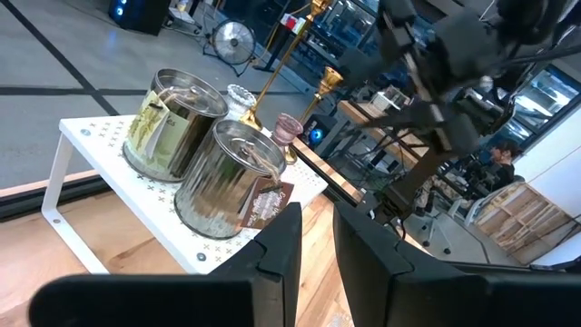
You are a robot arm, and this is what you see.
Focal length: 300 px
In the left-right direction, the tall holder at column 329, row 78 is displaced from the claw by 4.5 centimeters right.
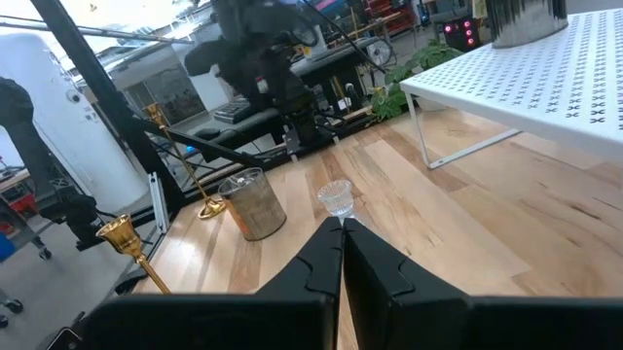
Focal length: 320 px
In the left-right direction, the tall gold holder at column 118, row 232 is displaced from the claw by 19.2 centimeters left.
